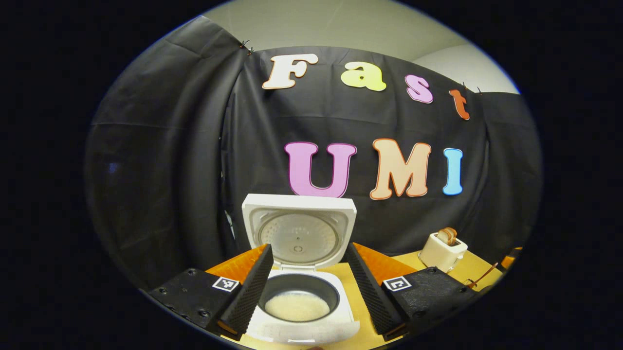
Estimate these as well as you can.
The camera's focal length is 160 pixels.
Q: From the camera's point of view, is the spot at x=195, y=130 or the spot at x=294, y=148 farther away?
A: The spot at x=294, y=148.
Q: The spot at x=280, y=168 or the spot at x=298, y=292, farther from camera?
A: The spot at x=280, y=168.
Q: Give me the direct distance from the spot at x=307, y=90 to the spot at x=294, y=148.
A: Approx. 0.325 metres.
